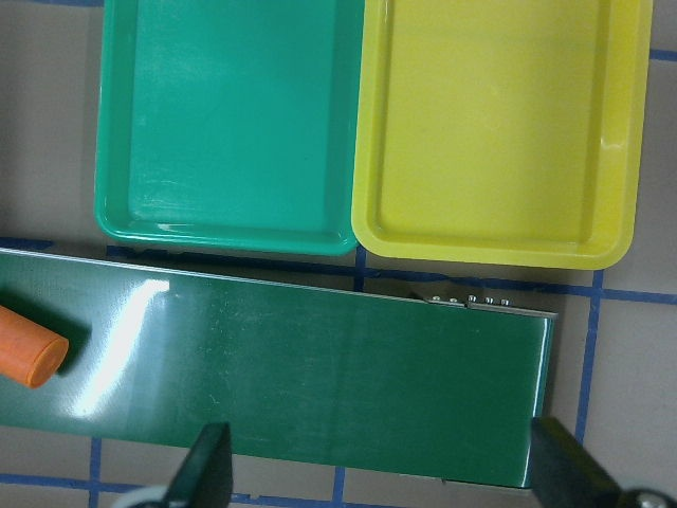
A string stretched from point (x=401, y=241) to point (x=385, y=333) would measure 0.093 m.
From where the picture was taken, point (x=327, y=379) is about 0.419 m away.
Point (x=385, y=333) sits 0.418 m from the camera.
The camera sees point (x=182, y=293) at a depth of 0.414 m.
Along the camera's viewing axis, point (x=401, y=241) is 0.462 m out.
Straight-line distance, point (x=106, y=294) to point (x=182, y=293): 0.065 m.
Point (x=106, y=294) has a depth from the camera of 0.414 m.
